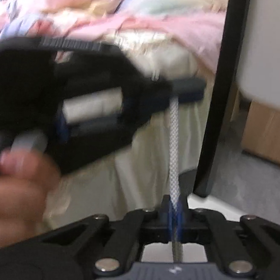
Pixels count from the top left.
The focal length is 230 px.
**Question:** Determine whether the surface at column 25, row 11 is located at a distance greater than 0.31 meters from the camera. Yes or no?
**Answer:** yes

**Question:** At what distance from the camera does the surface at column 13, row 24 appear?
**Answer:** The depth is 51.1 centimeters.

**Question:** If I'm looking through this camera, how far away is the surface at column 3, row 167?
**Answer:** That's 11.0 centimeters.

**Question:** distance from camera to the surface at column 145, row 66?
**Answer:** I'd say 44.0 centimeters.

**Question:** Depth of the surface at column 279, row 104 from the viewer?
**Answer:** It's 21.7 centimeters away.

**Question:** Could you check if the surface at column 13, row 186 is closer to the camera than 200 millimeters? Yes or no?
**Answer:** yes

